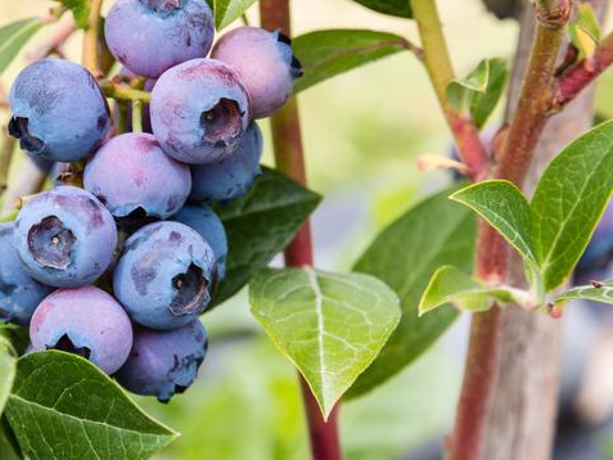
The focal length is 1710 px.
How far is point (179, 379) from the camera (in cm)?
24.9
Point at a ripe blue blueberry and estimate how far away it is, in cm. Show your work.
Pixel: (158, 27)
Opposite edges: (106, 37), (212, 17)
Span in the image = √((212 − 106)² + (37 − 17)²) = 108 px
Physical span ≈ 1.6 cm
Distance from the camera = focal length × physical span ÷ span in the image = 1710 × 1.6 ÷ 108 = 25.3 cm
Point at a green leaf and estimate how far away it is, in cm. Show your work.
Pixel: (413, 275)
Opposite edges: (356, 396), (446, 190)
Span in the image = √((446 − 356)² + (396 − 190)²) = 225 px
Physical span ≈ 4.3 cm
Distance from the camera = focal length × physical span ÷ span in the image = 1710 × 4.3 ÷ 225 = 32.7 cm
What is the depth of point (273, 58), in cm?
25.2
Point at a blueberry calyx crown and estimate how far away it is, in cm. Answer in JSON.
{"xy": [50, 243], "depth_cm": 23.9}
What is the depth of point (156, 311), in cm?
24.2
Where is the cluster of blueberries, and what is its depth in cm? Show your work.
Pixel: (134, 190)
Opposite edges: (72, 352), (203, 1)
Span in the image = √((203 − 72)² + (352 − 1)²) = 375 px
Physical span ≈ 5.3 cm
Distance from the camera = focal length × physical span ÷ span in the image = 1710 × 5.3 ÷ 375 = 24.2 cm
